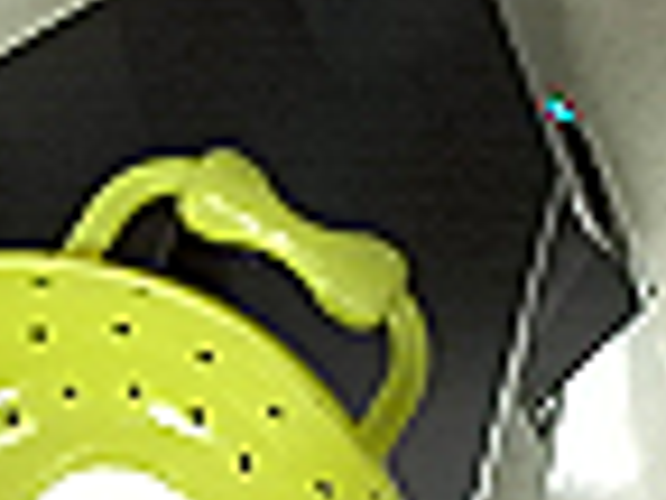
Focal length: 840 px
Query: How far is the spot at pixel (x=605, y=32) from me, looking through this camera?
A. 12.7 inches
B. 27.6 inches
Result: B
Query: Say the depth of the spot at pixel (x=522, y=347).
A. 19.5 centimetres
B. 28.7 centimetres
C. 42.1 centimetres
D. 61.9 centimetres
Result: C
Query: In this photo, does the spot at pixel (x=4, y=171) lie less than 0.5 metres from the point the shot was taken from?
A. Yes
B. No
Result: B
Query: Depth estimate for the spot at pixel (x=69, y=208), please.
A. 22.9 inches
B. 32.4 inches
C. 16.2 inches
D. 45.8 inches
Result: A
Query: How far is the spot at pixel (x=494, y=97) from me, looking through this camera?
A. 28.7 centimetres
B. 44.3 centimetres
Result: B
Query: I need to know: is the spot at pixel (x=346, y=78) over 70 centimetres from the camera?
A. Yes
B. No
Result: B
